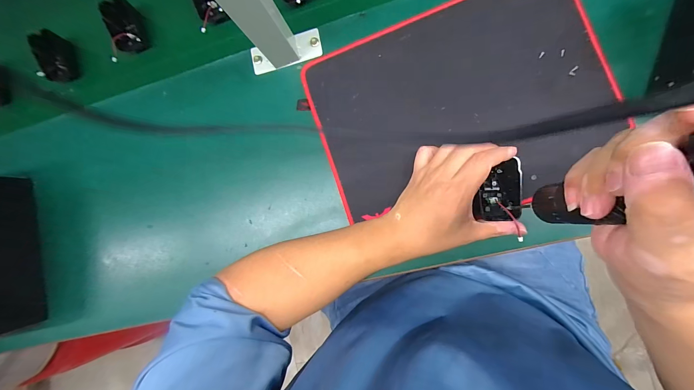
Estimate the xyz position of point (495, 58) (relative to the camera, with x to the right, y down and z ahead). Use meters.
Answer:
(0.185, -0.170, 0.363)

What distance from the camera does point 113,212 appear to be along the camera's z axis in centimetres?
45.3

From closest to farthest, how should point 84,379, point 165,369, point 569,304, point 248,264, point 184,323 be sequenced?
point 165,369
point 184,323
point 248,264
point 569,304
point 84,379

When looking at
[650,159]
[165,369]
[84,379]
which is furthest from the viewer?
[84,379]

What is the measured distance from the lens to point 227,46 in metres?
0.543

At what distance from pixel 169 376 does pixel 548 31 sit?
0.530 meters

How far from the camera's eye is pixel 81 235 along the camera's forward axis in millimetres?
431

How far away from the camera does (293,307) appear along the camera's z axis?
0.325 meters

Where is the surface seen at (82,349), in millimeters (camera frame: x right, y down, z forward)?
(-641, 375, 710)

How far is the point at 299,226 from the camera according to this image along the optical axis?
0.396 m

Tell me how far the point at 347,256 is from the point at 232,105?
0.316m

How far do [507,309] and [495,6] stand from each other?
1.266 ft

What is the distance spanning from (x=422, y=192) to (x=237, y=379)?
9.68 inches

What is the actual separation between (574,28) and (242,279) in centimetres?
47.9

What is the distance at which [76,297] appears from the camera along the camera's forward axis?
44.8cm

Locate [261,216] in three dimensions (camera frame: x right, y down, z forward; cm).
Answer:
(-11.9, 3.0, 40.6)

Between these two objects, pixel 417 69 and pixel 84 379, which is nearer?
pixel 417 69

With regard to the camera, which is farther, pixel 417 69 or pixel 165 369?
pixel 417 69

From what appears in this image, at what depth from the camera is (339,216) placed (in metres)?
0.394

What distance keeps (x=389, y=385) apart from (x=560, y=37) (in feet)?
1.391

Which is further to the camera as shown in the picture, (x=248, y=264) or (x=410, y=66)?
(x=410, y=66)

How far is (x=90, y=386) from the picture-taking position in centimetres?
106.8

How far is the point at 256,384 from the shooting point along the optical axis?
0.824ft
